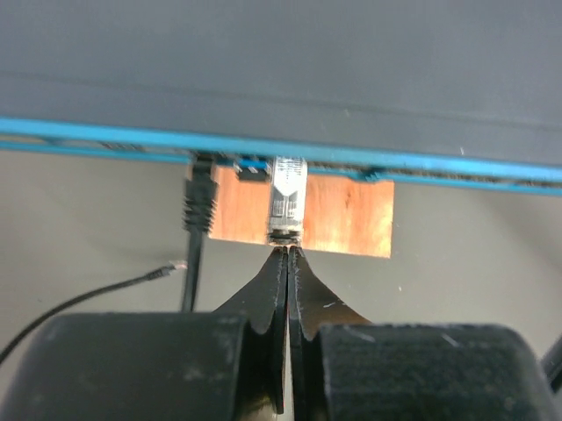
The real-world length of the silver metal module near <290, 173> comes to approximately 3 centimeters.
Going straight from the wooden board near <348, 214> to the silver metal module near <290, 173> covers 30 centimeters.
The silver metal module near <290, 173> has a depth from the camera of 14 centimeters.
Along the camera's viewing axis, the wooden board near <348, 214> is 43 centimeters out.
